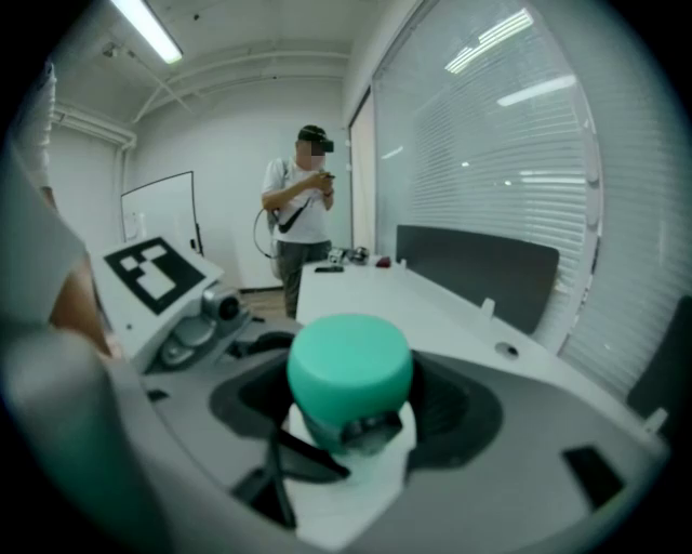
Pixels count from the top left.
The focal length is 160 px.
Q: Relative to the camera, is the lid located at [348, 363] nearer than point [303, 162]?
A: Yes.
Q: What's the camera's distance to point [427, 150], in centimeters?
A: 63.8cm.
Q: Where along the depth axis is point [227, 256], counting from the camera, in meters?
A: 2.205m.
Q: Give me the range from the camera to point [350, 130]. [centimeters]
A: 182.7cm.
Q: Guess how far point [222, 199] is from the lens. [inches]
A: 76.2in.
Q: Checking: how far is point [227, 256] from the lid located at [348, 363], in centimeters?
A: 289.3cm.
